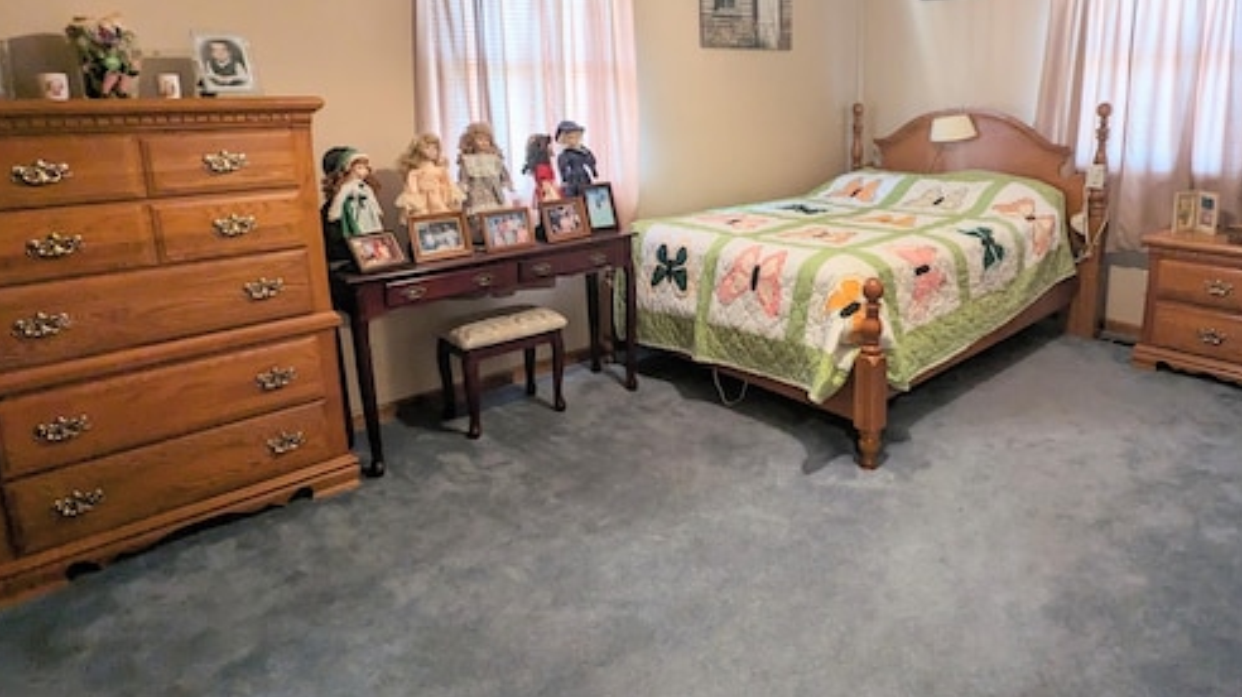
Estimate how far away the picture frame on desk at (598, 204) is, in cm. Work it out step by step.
Edges: (595, 183), (605, 231)
Real span ≈ 21.9 cm
Apparent span = √((605 − 595)² + (231 − 183)²) = 49 px
Focal length ≈ 780 px
Depth = focal length × real span ÷ apparent span = 780 × 21.9 ÷ 49 = 348.6 cm
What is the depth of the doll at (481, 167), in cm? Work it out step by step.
Edges: (472, 122), (490, 209)
Real span ≈ 36.2 cm
Apparent span = √((490 − 472)² + (209 − 122)²) = 89 px
Depth = focal length × real span ÷ apparent span = 780 × 36.2 ÷ 89 = 317.3 cm
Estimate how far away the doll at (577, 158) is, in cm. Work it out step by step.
Edges: (570, 120), (578, 196)
Real span ≈ 34.4 cm
Apparent span = √((578 − 570)² + (196 − 120)²) = 76 px
Depth = focal length × real span ÷ apparent span = 780 × 34.4 ÷ 76 = 353.1 cm
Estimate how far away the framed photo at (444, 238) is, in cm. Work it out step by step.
Edges: (408, 237), (470, 237)
Real span ≈ 22.9 cm
Apparent span = 470 − 408 = 62 px
Depth = focal length × real span ÷ apparent span = 780 × 22.9 ÷ 62 = 288.1 cm
